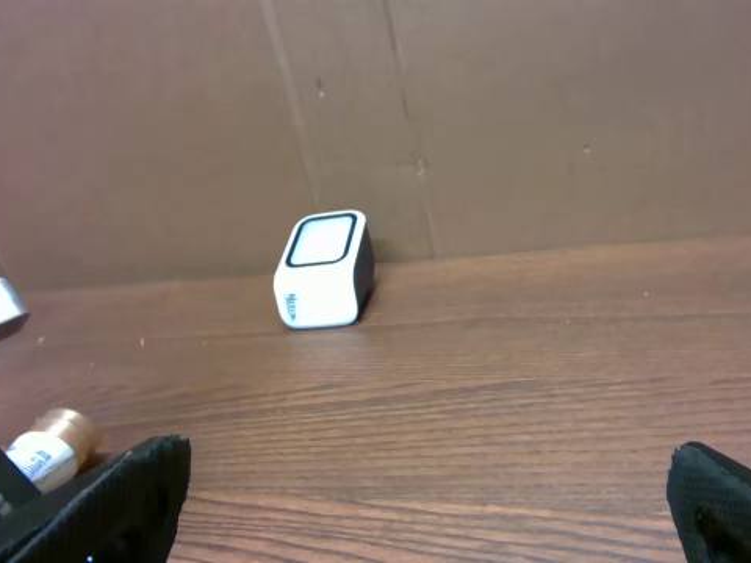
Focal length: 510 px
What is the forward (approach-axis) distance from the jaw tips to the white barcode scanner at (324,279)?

In the gripper's forward direction, the gap from the tips to the white barcode scanner at (324,279) measures 0.398 meters.

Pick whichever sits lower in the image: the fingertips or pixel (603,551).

Pixel (603,551) is lower in the image.

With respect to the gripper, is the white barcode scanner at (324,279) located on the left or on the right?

For alignment with the white barcode scanner at (324,279), the direction of travel is left.

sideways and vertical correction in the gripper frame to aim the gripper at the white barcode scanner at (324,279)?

To center the white barcode scanner at (324,279) on the tool axis, the gripper moves 0.109 meters to the left and 0.144 meters down.

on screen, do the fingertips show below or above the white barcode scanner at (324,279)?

In the picture, the fingertips are below the white barcode scanner at (324,279).

